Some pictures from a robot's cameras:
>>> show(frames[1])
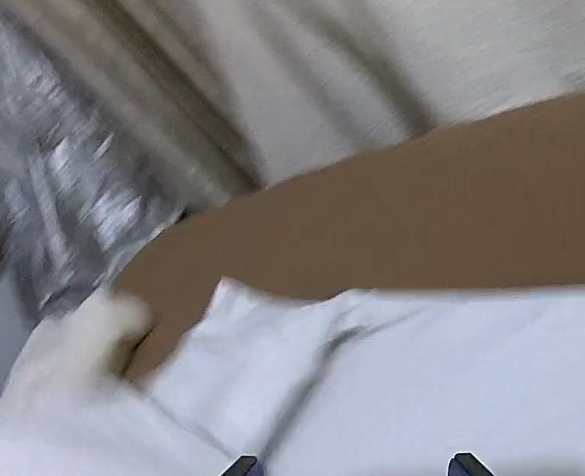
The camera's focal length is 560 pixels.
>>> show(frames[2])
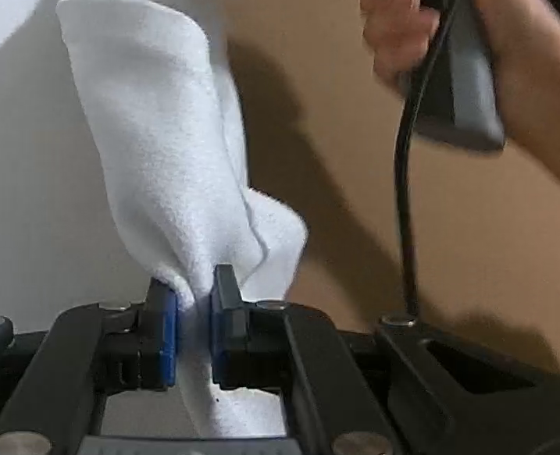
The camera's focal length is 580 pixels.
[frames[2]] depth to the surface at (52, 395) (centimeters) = 7.3
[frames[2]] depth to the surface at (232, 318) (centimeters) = 11.3
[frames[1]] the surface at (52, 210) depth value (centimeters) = 112.0
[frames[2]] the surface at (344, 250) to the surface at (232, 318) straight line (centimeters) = 16.9
